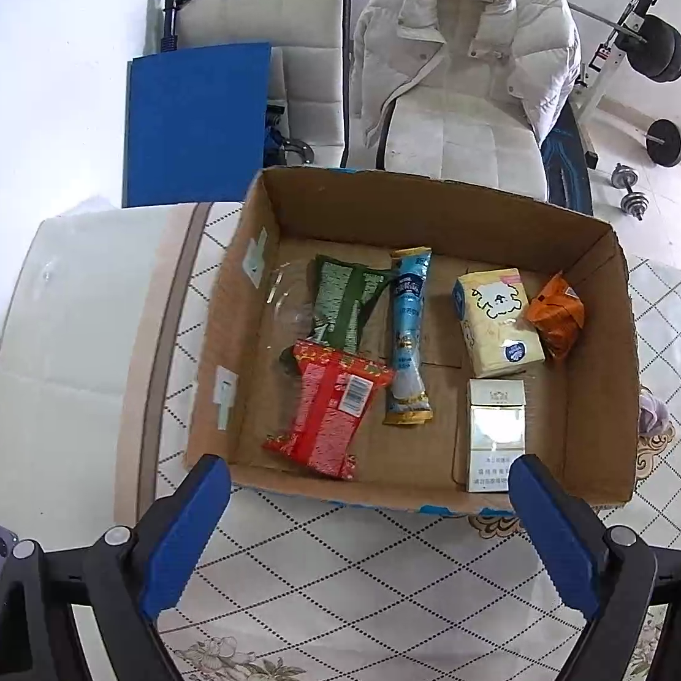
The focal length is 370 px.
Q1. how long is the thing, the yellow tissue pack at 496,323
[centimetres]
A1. 9.9 cm

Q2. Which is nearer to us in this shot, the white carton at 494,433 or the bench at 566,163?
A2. the white carton

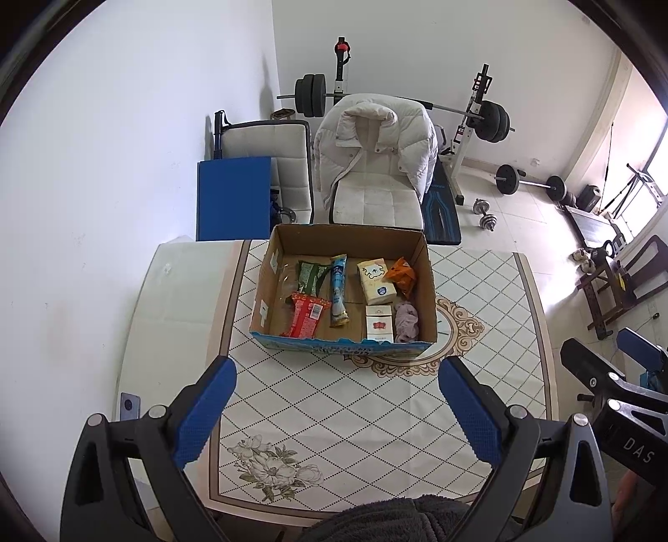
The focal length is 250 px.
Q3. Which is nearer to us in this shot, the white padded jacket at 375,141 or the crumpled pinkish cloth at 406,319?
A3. the crumpled pinkish cloth

